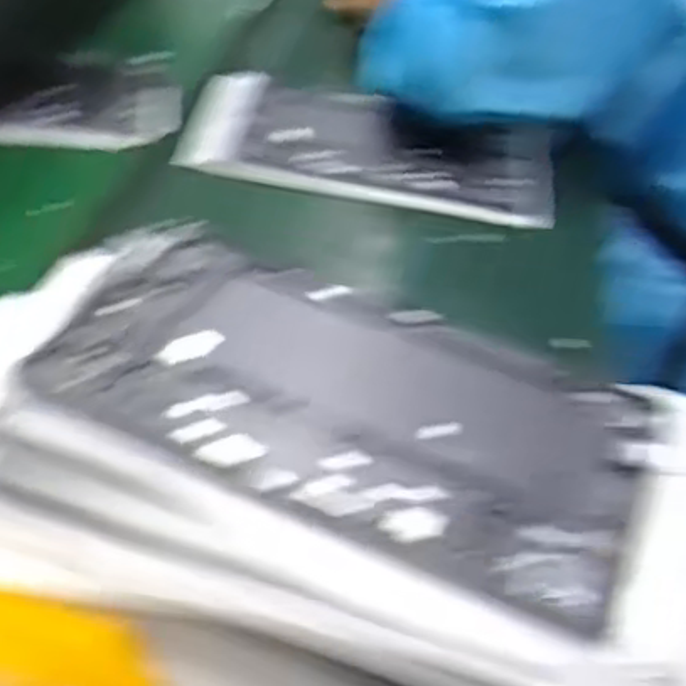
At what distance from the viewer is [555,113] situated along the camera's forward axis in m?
0.987

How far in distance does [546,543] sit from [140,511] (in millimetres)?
158

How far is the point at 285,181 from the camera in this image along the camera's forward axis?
88.4 centimetres

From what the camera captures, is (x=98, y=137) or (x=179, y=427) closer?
(x=179, y=427)

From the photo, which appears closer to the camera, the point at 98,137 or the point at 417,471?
the point at 417,471

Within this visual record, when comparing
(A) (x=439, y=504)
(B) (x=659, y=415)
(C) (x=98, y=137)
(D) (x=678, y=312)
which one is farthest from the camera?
(D) (x=678, y=312)

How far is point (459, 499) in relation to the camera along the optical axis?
0.425 meters

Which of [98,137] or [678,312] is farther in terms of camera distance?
[678,312]

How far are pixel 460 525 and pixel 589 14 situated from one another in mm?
637

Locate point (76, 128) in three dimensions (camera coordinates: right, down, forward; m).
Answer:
(-0.222, -0.176, 0.895)

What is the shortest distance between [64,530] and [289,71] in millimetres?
786

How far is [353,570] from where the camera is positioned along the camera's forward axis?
395mm

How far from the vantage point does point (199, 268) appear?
1.733ft

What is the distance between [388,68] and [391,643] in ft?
2.349

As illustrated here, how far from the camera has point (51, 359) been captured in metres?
0.446

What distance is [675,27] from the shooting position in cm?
93.2

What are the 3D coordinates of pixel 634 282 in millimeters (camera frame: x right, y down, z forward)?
(288, -57, 1103)

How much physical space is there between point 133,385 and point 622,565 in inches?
8.33

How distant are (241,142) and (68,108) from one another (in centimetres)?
15.4

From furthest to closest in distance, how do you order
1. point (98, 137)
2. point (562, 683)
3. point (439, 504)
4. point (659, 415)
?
point (98, 137) → point (659, 415) → point (439, 504) → point (562, 683)

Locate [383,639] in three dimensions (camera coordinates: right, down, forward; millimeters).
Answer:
(15, 111, 390)

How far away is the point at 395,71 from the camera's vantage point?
100.1cm

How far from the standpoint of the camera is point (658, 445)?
47.6 centimetres
